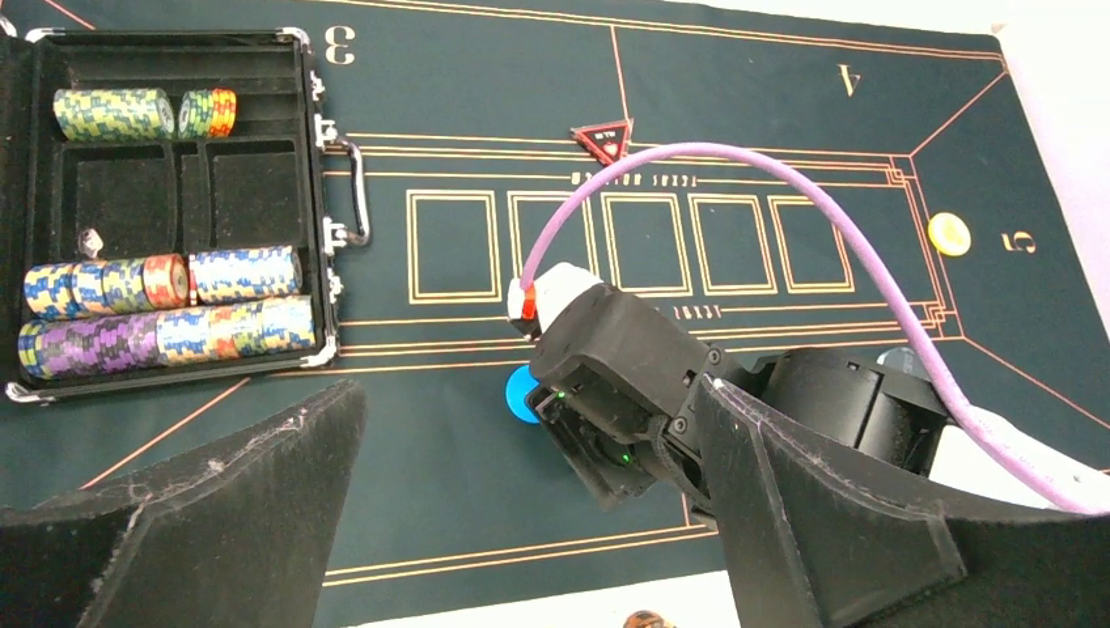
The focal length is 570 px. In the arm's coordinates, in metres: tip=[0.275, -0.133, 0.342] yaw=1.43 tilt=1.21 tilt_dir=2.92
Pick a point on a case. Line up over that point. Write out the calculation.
Case: pixel (182, 196)
Going straight down, the gripper lands at: (462, 473)
Gap right in the picture: about -0.239 m
Gap up in the picture: about 0.214 m
Picture right, in the arm's axes = (cos(yaw), sin(yaw)) = (cos(1.43), sin(1.43)) = (0.140, 0.990)
Picture up, in the arm's axes = (-sin(yaw), cos(yaw)) = (-0.990, 0.140)
Move = gap right * picture right + gap up * picture up = -0.239 * (0.140, 0.990) + 0.214 * (-0.990, 0.140) = (-0.245, -0.207) m
New position = tip + move = (0.275, -0.133) + (-0.245, -0.207) = (0.030, -0.340) m
Length of the move = sqrt((-0.245)^2 + (-0.207)^2) = 0.321 m
Lined up before moving (within 0.02 m)? 0.321 >= 0.02, so no
